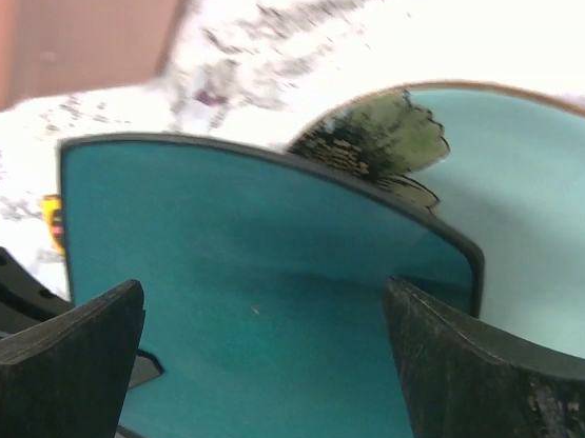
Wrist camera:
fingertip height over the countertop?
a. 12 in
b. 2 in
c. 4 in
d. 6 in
c
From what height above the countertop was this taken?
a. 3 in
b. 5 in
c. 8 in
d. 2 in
c
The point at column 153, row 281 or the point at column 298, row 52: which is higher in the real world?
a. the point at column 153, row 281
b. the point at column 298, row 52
a
